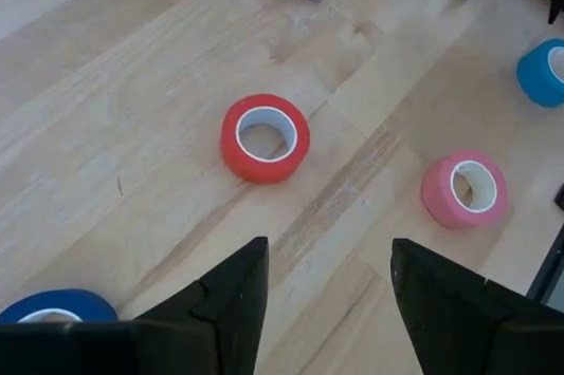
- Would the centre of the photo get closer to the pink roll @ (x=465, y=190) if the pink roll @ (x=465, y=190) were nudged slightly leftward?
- yes
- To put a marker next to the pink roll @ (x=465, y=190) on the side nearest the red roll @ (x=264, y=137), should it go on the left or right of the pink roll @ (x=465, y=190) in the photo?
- left
